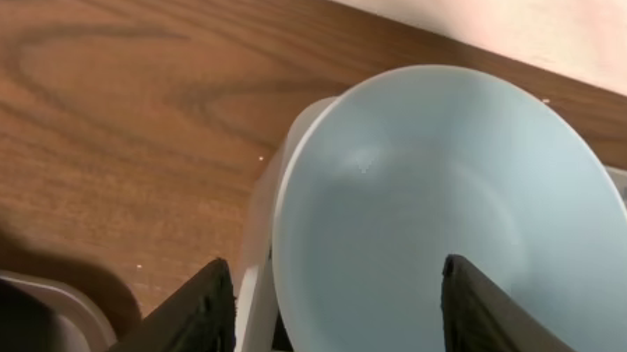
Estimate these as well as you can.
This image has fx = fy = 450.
The light-blue cup near (441, 168) is on the left or the right of the end effector? -> right
The light-blue cup near (441, 168) — how far ahead of the fingertips along the approach axis? -> 3.2 in
